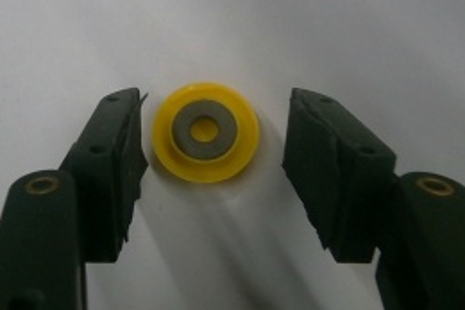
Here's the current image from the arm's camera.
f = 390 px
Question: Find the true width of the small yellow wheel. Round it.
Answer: Close to 3 centimetres.

